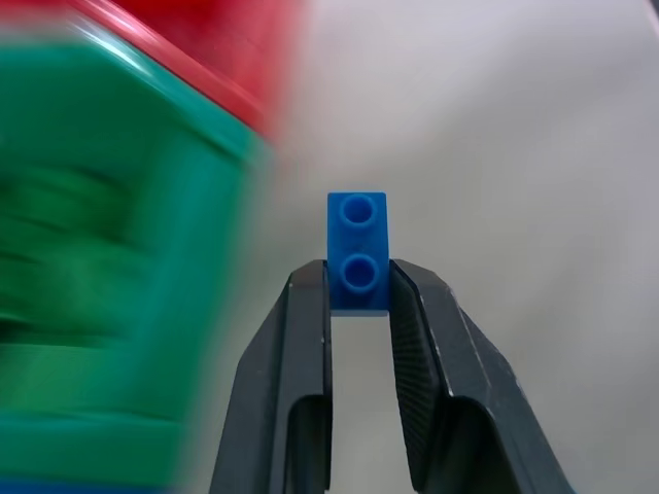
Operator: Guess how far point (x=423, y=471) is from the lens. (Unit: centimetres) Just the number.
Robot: 6.5
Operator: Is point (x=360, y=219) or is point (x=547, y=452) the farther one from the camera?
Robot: point (x=360, y=219)
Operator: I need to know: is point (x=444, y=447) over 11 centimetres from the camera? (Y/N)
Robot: N
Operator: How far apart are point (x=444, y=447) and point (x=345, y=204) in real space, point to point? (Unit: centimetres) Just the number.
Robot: 5.6
